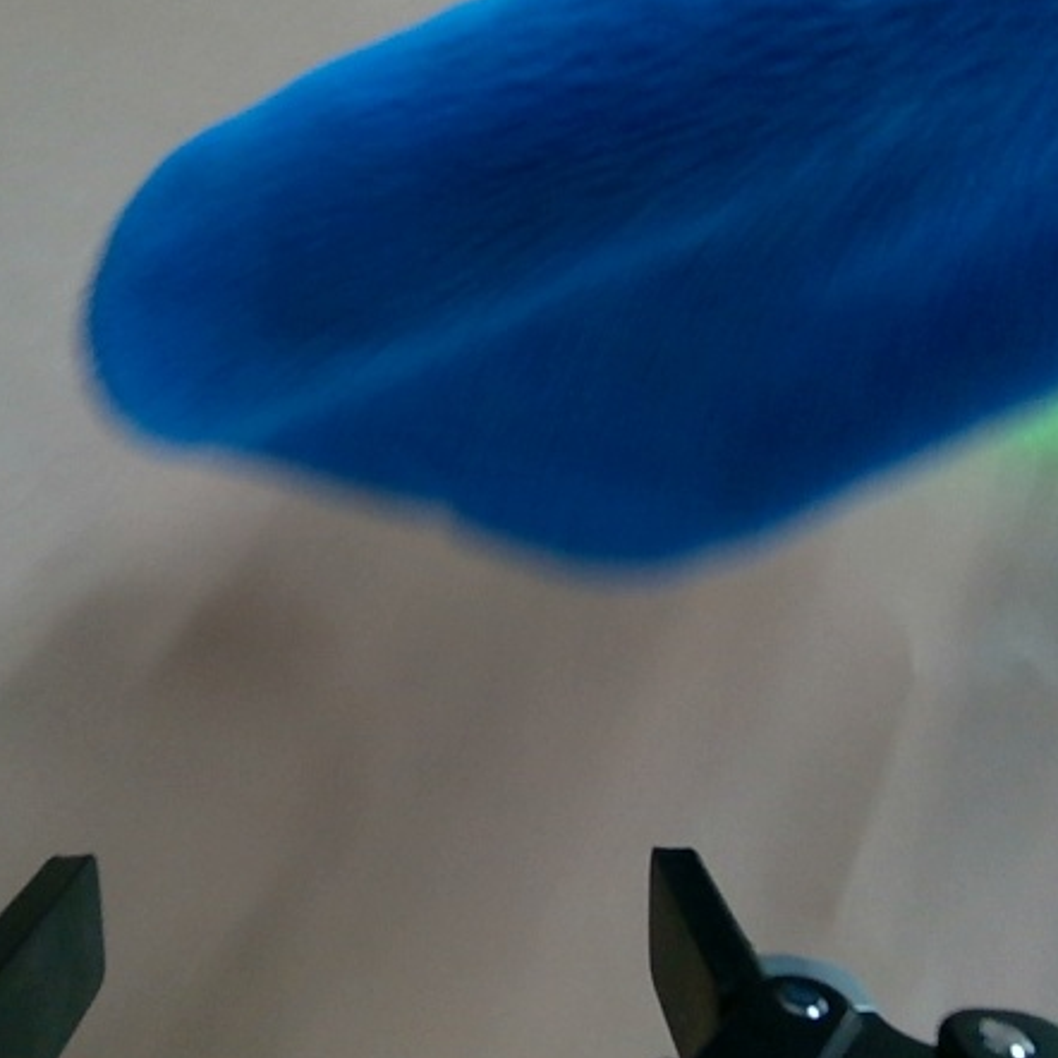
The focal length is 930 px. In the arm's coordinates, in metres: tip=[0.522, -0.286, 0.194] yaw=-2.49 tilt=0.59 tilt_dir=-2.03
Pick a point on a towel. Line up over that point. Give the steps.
Towel: at (618, 259)
Where the gripper would land: (126, 776)
Error right in the picture ~ 0.040 m
Error up in the picture ~ 0.113 m
Picture right, in the arm's axes = (cos(yaw), sin(yaw)) = (cos(-2.49), sin(-2.49)) = (-0.795, -0.606)
Picture up, in the arm's axes = (-sin(yaw), cos(yaw)) = (0.606, -0.795)
Move = error right * picture right + error up * picture up = 0.040 * (-0.795, -0.606) + 0.113 * (0.606, -0.795) = (0.037, -0.114) m
Goal = tip + move = (0.522, -0.286) + (0.037, -0.114) = (0.559, -0.400) m
Length of the move = sqrt(0.037**2 + (-0.114)**2) = 0.120 m
Lined up to begin with (within 0.02 m)? 0.120 >= 0.02, so no
